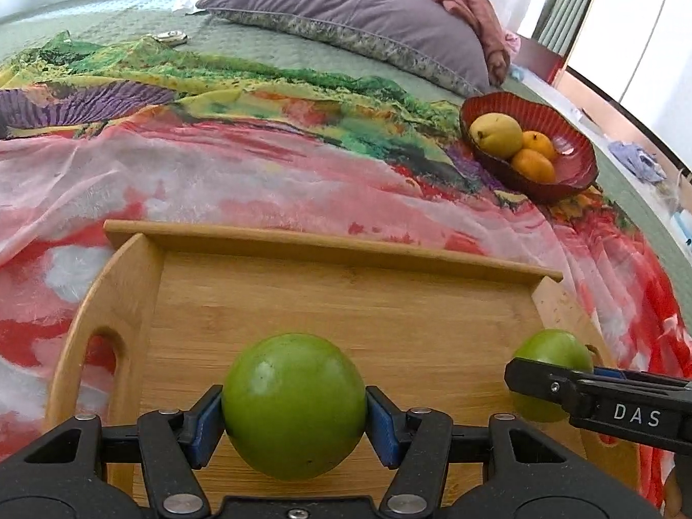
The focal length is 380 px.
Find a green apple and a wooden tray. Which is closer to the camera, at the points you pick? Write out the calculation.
Green apple: at (293, 392), depth ≈ 11.6 cm
Wooden tray: at (340, 305), depth ≈ 23.8 cm
Compare the depths: 11.6 < 23.8
Answer: green apple
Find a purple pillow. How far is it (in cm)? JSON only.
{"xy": [350, 19], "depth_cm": 61.5}
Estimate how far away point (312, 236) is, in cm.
24.7
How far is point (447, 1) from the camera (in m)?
0.616
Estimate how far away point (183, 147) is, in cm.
30.5
